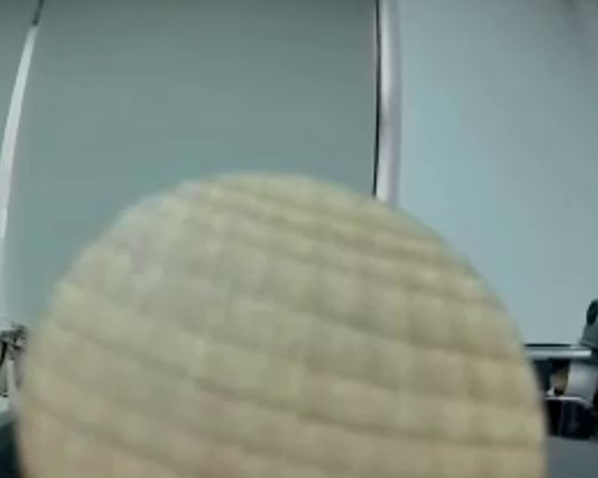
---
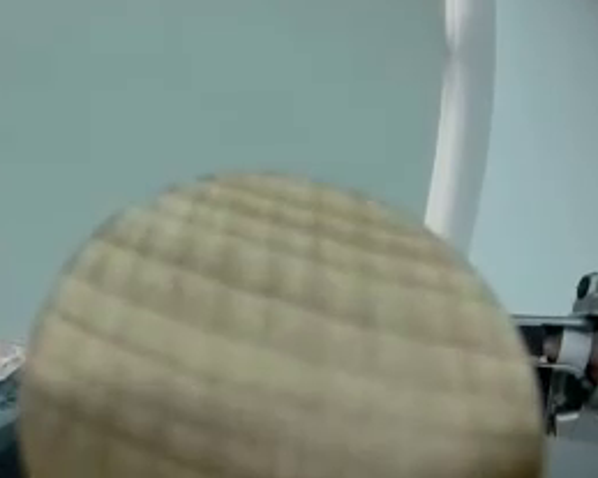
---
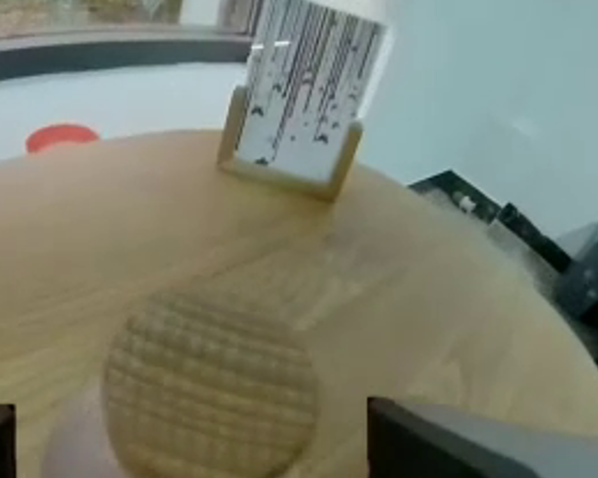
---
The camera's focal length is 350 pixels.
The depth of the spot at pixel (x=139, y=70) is 0.58 metres.
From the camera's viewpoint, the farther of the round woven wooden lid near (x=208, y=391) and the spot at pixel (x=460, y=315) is the spot at pixel (x=460, y=315).
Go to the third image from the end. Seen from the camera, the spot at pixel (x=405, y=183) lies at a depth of 1.27 metres.
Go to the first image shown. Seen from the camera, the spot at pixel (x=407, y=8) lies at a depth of 1.31 metres.
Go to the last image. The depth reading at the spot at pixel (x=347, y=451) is 0.15 metres.
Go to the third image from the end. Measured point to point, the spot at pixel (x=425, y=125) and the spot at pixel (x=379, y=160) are 0.24 metres apart.
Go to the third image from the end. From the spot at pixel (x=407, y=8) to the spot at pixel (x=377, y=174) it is 0.70 metres.
